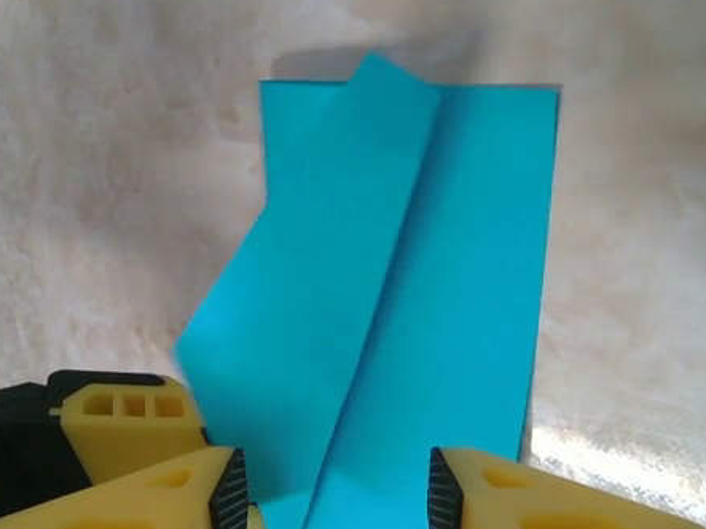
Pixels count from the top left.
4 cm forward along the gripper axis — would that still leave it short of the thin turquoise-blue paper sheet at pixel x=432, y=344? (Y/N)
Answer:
Y
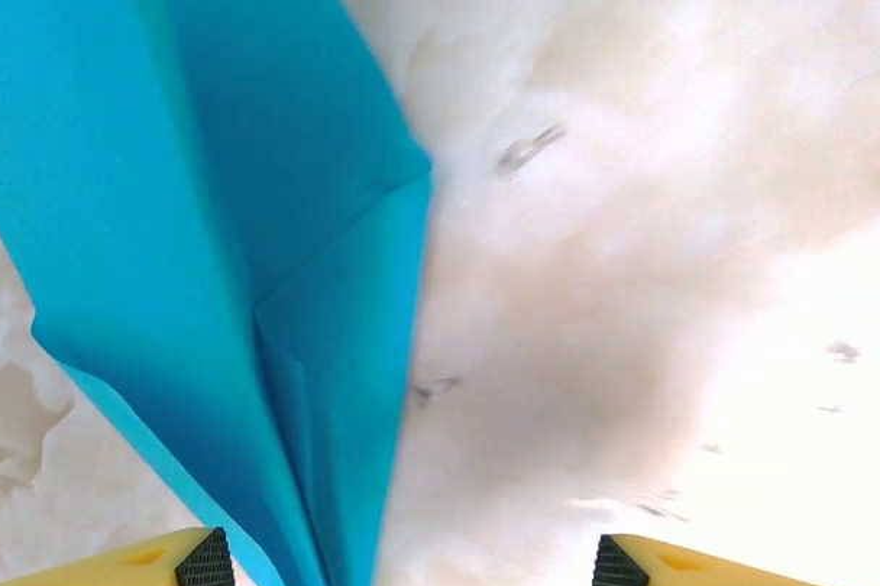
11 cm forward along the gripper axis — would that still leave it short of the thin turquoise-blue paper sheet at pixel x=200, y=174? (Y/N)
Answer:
N
